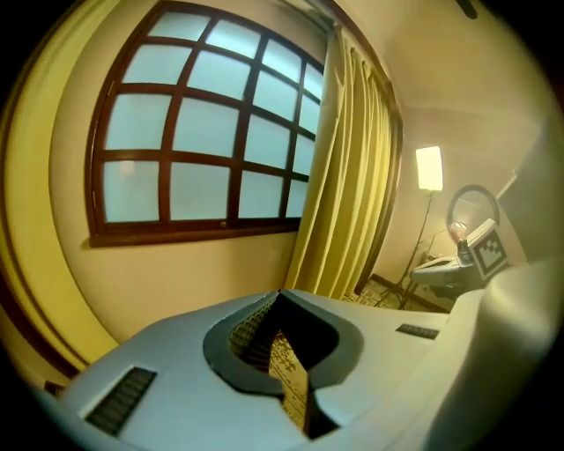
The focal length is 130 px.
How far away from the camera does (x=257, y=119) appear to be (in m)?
0.501

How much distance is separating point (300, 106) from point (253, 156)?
0.417 m

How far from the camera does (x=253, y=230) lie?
2.073 ft

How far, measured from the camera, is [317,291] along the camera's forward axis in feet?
3.238

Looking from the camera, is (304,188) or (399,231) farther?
(399,231)

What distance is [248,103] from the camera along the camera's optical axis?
451mm

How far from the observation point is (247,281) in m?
0.716

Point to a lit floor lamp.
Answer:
[429,167]

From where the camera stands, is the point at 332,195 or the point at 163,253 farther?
the point at 332,195

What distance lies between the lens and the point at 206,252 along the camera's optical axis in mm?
534

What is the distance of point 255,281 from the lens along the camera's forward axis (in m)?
0.753

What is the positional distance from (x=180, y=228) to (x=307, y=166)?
719 millimetres

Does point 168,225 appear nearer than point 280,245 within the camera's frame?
Yes

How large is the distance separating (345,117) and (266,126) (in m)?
0.447

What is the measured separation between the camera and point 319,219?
0.700 metres

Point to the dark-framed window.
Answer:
(203, 142)

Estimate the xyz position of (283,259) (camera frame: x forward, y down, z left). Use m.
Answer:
(0.836, 0.246, -0.021)

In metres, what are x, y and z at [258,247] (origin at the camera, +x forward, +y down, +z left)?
(0.693, 0.137, 0.114)

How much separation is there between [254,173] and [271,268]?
55.8 centimetres
